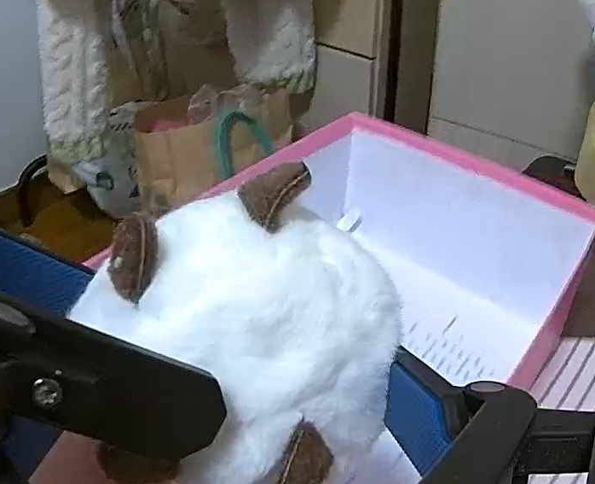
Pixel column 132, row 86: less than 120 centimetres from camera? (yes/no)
No

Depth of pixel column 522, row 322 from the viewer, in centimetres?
44.7 centimetres

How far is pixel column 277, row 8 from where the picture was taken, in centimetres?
120.6 centimetres

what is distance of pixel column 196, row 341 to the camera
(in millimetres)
119 millimetres

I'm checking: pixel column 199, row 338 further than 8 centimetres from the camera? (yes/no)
Yes

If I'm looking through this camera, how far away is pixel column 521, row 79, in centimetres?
98.6 centimetres

